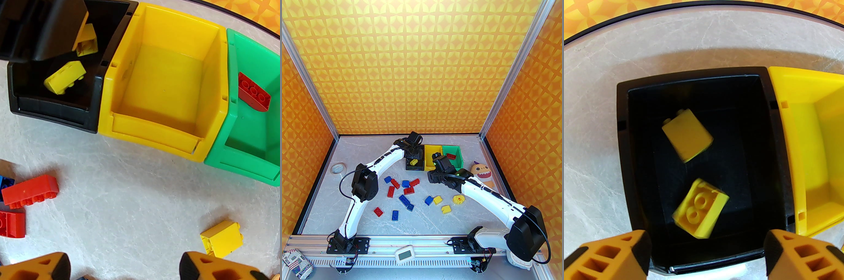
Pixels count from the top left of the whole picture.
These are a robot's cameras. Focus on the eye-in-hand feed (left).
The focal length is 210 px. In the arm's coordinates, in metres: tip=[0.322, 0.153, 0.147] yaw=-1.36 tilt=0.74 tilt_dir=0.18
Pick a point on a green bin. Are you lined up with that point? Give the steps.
Green bin: pixel (258, 133)
Going straight down, the gripper lands at: (119, 230)
Gap right in the picture ≈ 0.204 m
Gap up in the picture ≈ 0.118 m
Picture right, in the arm's axes = (cos(yaw), sin(yaw)) = (cos(-1.36), sin(-1.36)) = (0.209, -0.978)
Picture up, in the arm's axes = (-sin(yaw), cos(yaw)) = (0.978, 0.209)
Move = gap right · picture right + gap up · picture up = 0.204 · (0.209, -0.978) + 0.118 · (0.978, 0.209) = (0.158, -0.175) m
Goal = tip + move = (0.322, 0.153) + (0.158, -0.175) = (0.480, -0.022) m
Length of the move = √(0.158² + (-0.175)²) = 0.236 m
Lined up (within 0.02 m)? 0.236 ≥ 0.02, so no
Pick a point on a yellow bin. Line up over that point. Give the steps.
Yellow bin: pixel (164, 77)
Going straight down, the gripper lands at: (119, 230)
Gap right in the picture ≈ 0.063 m
Gap up in the picture ≈ 0.196 m
Picture right, in the arm's axes = (cos(yaw), sin(yaw)) = (cos(-1.36), sin(-1.36)) = (0.209, -0.978)
Picture up, in the arm's axes = (-sin(yaw), cos(yaw)) = (0.978, 0.209)
Move = gap right · picture right + gap up · picture up = 0.063 · (0.209, -0.978) + 0.196 · (0.978, 0.209) = (0.205, -0.021) m
Goal = tip + move = (0.322, 0.153) + (0.205, -0.021) = (0.527, 0.132) m
Length of the move = √(0.205² + (-0.021)²) = 0.206 m
Lined up already (within 0.02 m)? 0.206 ≥ 0.02, so no
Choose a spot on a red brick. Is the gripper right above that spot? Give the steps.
Red brick: pixel (254, 90)
Going straight down, the gripper lands at: (119, 230)
Gap right in the picture ≈ 0.199 m
Gap up in the picture ≈ 0.176 m
Picture right, in the arm's axes = (cos(yaw), sin(yaw)) = (cos(-1.36), sin(-1.36)) = (0.209, -0.978)
Picture up, in the arm's axes = (-sin(yaw), cos(yaw)) = (0.978, 0.209)
Move = gap right · picture right + gap up · picture up = 0.199 · (0.209, -0.978) + 0.176 · (0.978, 0.209) = (0.214, -0.158) m
Goal = tip + move = (0.322, 0.153) + (0.214, -0.158) = (0.536, -0.005) m
Length of the move = √(0.214² + (-0.158)²) = 0.266 m
Lined up (within 0.02 m)? 0.266 ≥ 0.02, so no
